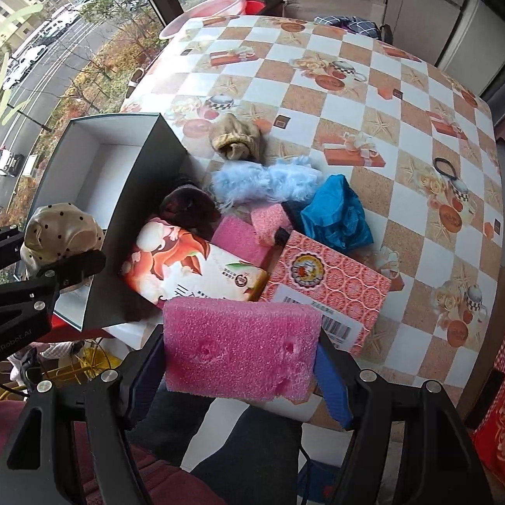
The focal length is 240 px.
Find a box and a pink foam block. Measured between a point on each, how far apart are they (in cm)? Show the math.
Box: at (312, 274), depth ≈ 14.5 cm
Pink foam block: at (235, 235), depth ≈ 29.0 cm
Offset across the image ≈ 6.6 cm
Depth offset = 29.0 − 14.5 = 14.5 cm
Distance = √(offset across the image² + depth offset²) = √(6.6² + 14.5²) = 15.9 cm
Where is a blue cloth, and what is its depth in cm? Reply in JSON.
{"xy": [334, 220], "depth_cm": 22.6}
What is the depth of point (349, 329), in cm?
13.7
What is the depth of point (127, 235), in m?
0.27
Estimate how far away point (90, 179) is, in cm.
36.4
